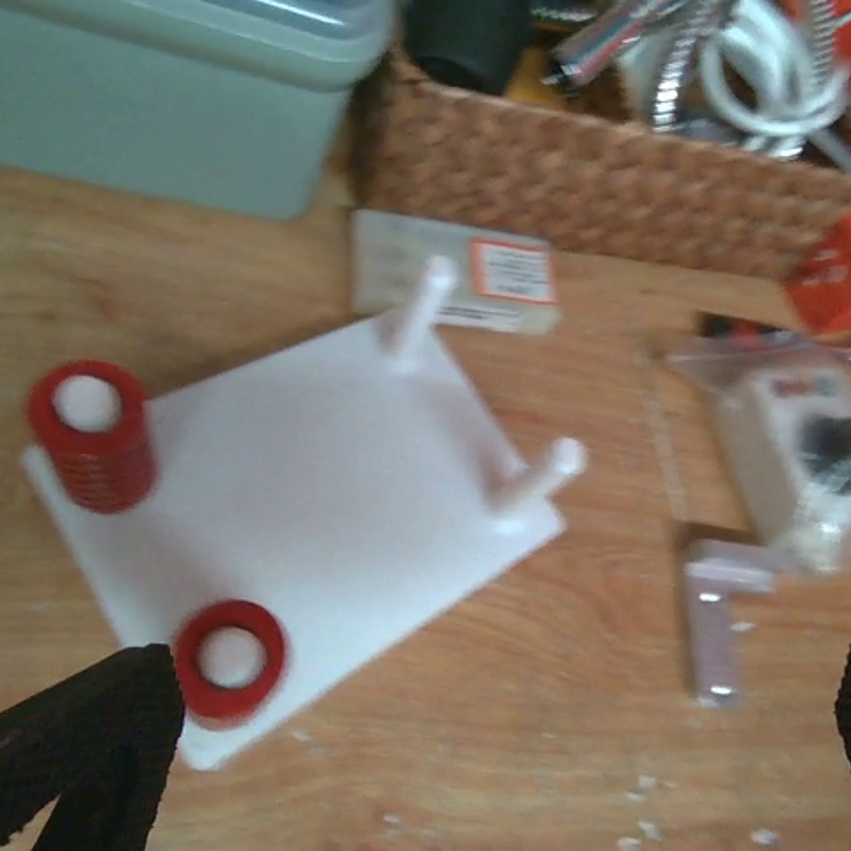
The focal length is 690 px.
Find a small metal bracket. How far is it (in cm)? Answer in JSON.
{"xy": [722, 568], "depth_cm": 30.9}
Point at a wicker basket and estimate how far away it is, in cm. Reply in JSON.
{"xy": [591, 185], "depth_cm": 32.4}
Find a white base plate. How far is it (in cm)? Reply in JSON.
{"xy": [327, 477], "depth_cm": 26.1}
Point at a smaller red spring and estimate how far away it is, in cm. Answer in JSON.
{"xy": [107, 468], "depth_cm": 19.7}
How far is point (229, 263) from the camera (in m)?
0.300
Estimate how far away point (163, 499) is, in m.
0.236
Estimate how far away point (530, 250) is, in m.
0.346
